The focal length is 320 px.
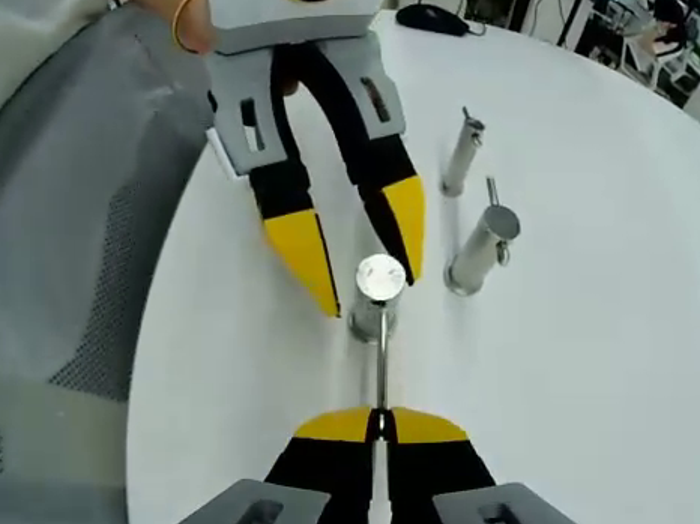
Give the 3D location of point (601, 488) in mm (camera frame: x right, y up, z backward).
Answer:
(162, -149, -118)

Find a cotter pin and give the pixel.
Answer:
[380, 355]

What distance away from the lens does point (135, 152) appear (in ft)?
0.720

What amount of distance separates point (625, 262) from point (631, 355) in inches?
3.23

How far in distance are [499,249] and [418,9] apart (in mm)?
431

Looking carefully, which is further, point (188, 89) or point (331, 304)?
point (188, 89)

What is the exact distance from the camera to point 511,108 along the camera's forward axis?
0.278 metres

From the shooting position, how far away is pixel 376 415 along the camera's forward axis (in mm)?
106

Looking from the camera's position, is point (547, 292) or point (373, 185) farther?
point (547, 292)

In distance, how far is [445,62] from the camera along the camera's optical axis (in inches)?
12.60

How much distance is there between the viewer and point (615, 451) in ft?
0.421

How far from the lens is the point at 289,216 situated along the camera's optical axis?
0.122m

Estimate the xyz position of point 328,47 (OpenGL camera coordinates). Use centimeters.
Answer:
(-1.2, 10.3, -12.8)

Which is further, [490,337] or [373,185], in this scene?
[490,337]

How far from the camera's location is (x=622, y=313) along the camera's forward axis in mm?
174

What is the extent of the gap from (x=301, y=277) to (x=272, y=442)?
96 mm

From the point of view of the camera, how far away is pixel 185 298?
18.6 cm

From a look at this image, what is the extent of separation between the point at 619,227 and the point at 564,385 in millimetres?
165
